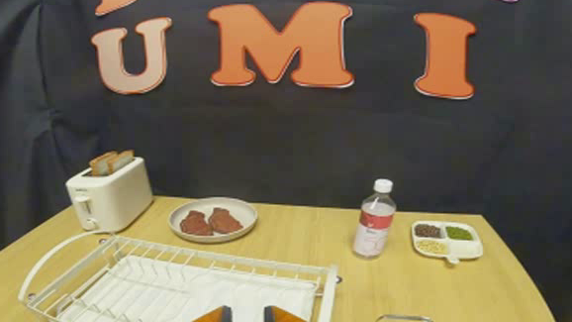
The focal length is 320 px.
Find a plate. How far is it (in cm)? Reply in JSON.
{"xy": [244, 213], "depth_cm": 74.2}
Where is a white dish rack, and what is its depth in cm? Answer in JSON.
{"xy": [139, 287], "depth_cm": 51.3}
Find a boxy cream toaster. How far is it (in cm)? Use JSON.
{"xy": [113, 198], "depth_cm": 66.6}
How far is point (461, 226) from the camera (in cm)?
61.2
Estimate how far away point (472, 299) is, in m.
0.421
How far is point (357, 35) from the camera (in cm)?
59.1
